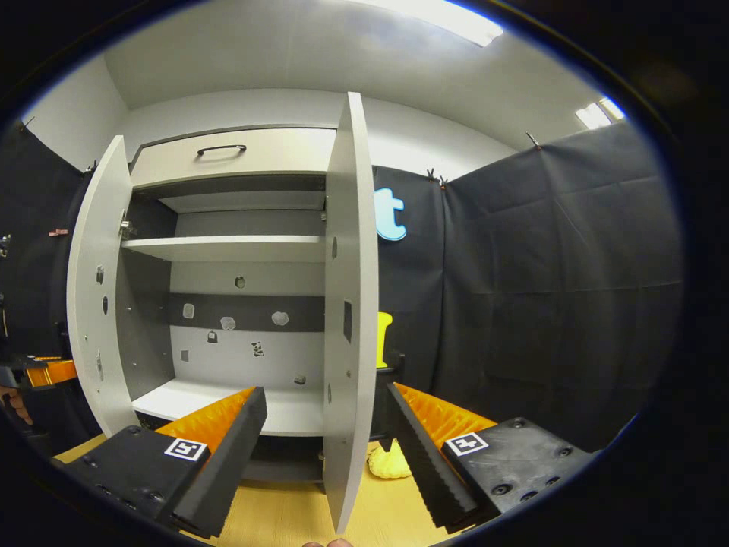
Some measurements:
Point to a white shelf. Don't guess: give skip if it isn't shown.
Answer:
221,247
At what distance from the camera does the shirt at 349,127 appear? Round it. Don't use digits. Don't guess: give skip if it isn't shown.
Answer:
skip
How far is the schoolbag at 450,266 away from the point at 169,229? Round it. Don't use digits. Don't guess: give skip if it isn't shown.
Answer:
skip
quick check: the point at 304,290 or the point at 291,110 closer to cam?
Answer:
the point at 304,290
